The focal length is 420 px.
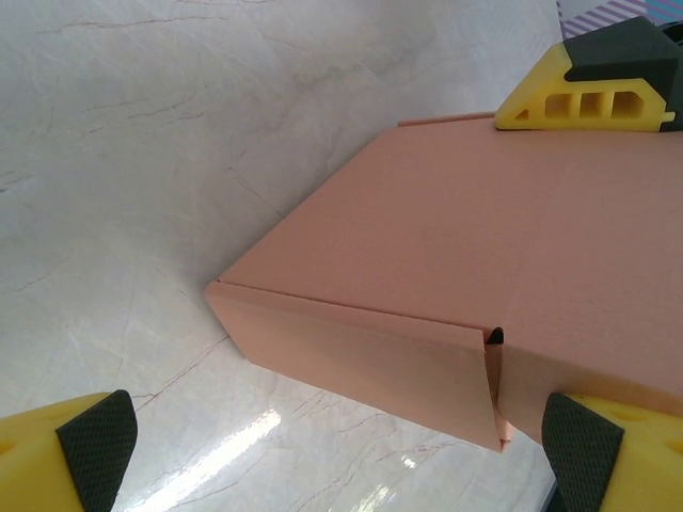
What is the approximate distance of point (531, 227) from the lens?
12.3 cm

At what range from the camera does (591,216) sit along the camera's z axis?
0.394 feet

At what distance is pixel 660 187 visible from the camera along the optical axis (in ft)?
0.400

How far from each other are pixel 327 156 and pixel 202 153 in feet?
0.226

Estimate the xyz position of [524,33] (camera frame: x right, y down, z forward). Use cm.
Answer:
(19.2, -22.8, 42.2)

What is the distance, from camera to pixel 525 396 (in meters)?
0.098

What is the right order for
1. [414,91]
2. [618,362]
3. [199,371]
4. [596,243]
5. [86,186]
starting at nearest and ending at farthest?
1. [618,362]
2. [596,243]
3. [86,186]
4. [199,371]
5. [414,91]

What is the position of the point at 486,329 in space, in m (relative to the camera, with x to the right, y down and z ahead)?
(0.035, 0.017, 0.098)

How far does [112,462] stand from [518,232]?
118 millimetres

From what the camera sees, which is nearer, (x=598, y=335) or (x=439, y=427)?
(x=598, y=335)

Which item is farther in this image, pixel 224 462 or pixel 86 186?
pixel 224 462

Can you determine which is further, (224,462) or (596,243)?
(224,462)

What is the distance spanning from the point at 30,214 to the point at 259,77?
110mm

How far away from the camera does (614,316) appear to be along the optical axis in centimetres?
9.1

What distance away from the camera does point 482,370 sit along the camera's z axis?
0.097 metres

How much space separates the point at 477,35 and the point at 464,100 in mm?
72

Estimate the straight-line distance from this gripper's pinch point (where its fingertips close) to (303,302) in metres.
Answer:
0.042

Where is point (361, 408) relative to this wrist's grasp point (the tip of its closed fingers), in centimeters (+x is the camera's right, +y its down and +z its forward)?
(1.2, 4.3, 12.3)

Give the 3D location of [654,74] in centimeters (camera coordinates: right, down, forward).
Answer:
(10.9, -6.3, 14.2)

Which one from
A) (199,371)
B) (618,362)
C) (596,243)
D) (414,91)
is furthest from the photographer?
(414,91)

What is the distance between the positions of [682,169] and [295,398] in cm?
16.5

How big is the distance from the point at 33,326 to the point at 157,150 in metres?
0.071

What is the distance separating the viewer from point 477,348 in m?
0.094

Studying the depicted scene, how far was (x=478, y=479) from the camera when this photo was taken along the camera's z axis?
291 millimetres

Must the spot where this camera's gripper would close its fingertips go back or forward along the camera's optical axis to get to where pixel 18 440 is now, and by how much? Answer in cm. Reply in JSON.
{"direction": "back", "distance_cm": 2.5}

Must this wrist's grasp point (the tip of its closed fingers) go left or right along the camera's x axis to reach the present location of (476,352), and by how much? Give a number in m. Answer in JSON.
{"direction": "right", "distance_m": 0.031}

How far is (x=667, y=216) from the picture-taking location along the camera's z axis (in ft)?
0.366
